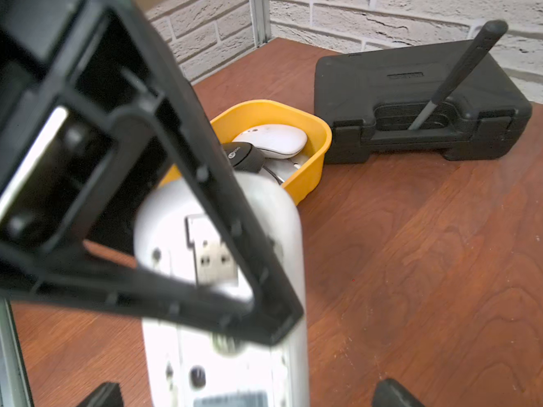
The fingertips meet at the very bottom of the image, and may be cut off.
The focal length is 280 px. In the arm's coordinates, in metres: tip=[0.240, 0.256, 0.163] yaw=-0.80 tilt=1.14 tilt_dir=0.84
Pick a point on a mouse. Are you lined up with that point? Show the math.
Mouse: at (231, 382)
Spot straight below the gripper: (251, 398)
Gap right in the image ~ -0.004 m
Gap up in the image ~ 0.002 m
Image right, in the arm's axes = (cos(yaw), sin(yaw)) = (cos(-0.80), sin(-0.80)) = (0.697, -0.717)
Image up, in the arm's axes = (-sin(yaw), cos(yaw)) = (0.717, 0.697)
Move = gap right * image right + gap up * image up = -0.004 * (0.697, -0.717) + 0.002 * (0.717, 0.697) = (-0.001, 0.004) m
Target = tip + move = (0.240, 0.256) + (-0.001, 0.004) = (0.239, 0.260) m
Distance to move = sqrt((-0.001)**2 + 0.004**2) = 0.004 m
Lined up (within 0.02 m)? 0.004 < 0.02, so yes
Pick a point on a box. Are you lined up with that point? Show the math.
Box: at (312, 167)
Spot straight below the gripper: (251, 398)
Gap right in the image ~ 0.055 m
Gap up in the image ~ 0.239 m
Image right, in the arm's axes = (cos(yaw), sin(yaw)) = (cos(-0.80), sin(-0.80)) = (0.697, -0.717)
Image up, in the arm's axes = (-sin(yaw), cos(yaw)) = (0.717, 0.697)
Move = gap right * image right + gap up * image up = 0.055 * (0.697, -0.717) + 0.239 * (0.717, 0.697) = (0.210, 0.127) m
Target = tip + move = (0.240, 0.256) + (0.210, 0.127) = (0.450, 0.383) m
Distance to move = sqrt(0.210**2 + 0.127**2) = 0.245 m
Lined up (within 0.02 m)? 0.245 >= 0.02, so no
